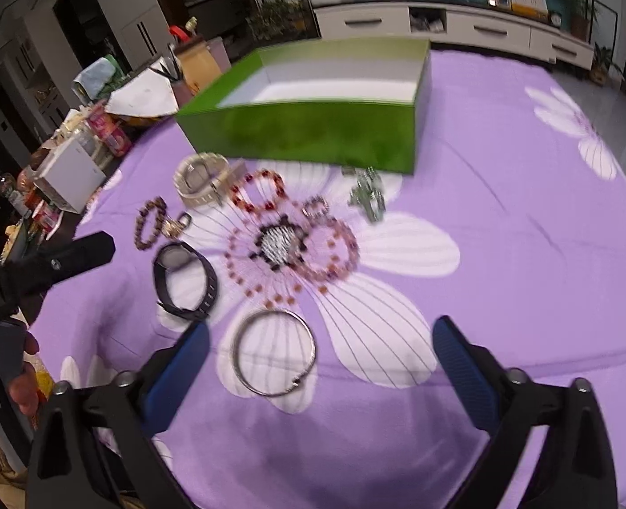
[request] Is the point at x=228, y=75 farther from the camera than the point at x=88, y=265? Return a boolean.
[reply] true
[request] For this photo, is the point at x=276, y=59 or the point at x=467, y=34 closer to the camera?
[reply] the point at x=276, y=59
[request] camera to the point at x=446, y=265 distance pls
[reply] around 178 mm
[request] the camera and the point at x=450, y=54 more than 230 mm apart? Return a boolean.
[reply] true
[request] Estimate depth: the point at x=484, y=58.
[reply] around 344 mm
